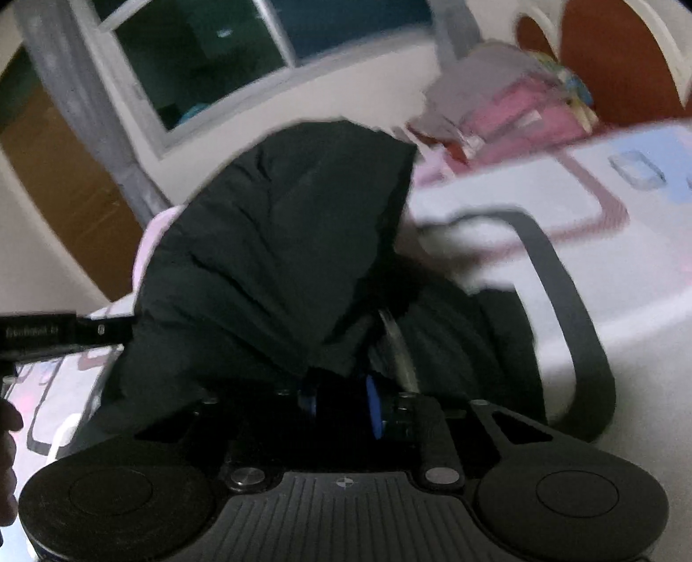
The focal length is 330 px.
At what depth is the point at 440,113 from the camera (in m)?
1.142

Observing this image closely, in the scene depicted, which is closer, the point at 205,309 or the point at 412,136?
the point at 205,309

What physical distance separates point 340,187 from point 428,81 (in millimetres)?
1578

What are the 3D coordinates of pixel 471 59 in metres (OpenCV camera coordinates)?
(0.527, -0.962, 1.112)

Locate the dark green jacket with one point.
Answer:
[275, 243]

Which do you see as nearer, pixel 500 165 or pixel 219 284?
pixel 219 284

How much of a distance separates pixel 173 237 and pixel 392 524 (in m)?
0.181

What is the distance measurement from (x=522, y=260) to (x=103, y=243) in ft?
7.603

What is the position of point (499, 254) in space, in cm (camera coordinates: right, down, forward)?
(13.4, -2.5, 26.9)

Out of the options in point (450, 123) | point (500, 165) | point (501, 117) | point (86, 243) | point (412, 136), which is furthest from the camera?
point (86, 243)

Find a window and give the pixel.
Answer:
(204, 53)

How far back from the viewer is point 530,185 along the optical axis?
326 millimetres

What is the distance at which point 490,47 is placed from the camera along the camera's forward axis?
107.3 centimetres

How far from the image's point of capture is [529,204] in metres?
0.302

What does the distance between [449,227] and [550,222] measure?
0.104 metres

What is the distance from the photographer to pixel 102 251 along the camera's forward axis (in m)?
1.788

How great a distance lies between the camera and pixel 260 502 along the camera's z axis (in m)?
0.047

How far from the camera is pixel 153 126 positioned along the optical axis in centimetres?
143.9

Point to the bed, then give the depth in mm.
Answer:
(611, 305), 187 mm

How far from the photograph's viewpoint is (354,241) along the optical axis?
0.506 feet
